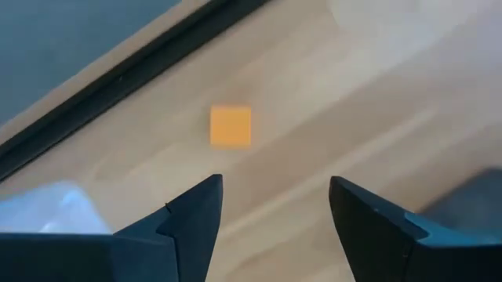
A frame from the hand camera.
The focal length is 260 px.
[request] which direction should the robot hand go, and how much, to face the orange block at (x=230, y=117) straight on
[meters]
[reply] To aim the arm at the orange block at (x=230, y=117), jog it 0.028 meters left and 0.006 meters up.
